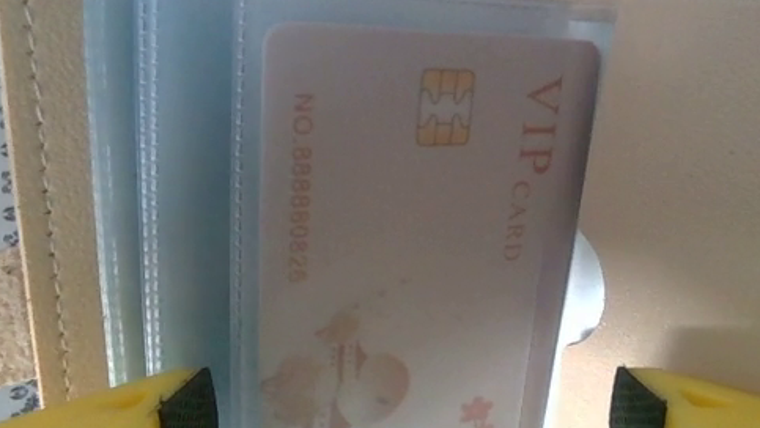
Prompt: Would tapping the tan card holder located at (748, 205) from the right move it closer to the middle of the image?
[1] no
[2] yes
Response: [2]

Prompt: To centre the tan card holder located at (748, 205) in the photo, should the tan card holder located at (748, 205) be slid right or left, as seen from the camera?
[1] left
[2] right
Response: [1]

